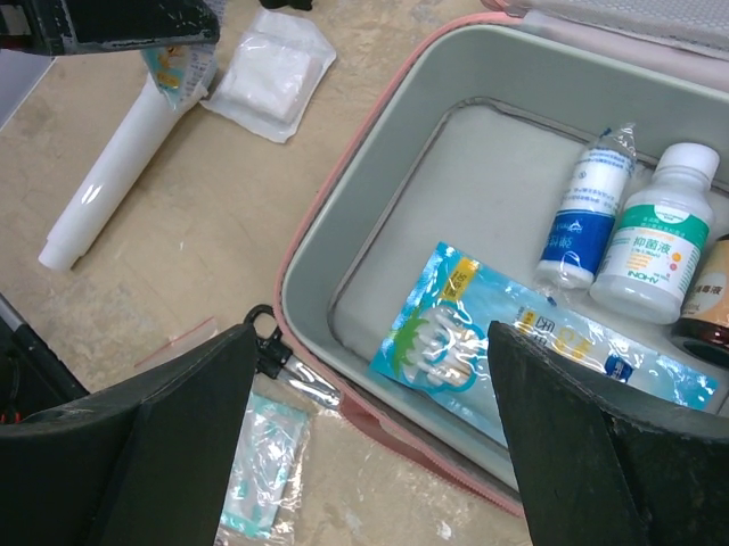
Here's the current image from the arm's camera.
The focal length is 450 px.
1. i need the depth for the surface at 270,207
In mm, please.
Approximately 363 mm.
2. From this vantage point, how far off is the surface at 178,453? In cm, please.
Approximately 9.1 cm.
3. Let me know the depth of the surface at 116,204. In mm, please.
Approximately 394 mm.
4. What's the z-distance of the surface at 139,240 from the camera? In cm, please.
Approximately 38.9 cm.
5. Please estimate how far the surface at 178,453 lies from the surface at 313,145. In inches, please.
Approximately 12.3 in.
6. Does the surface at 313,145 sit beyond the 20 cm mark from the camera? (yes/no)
Yes.
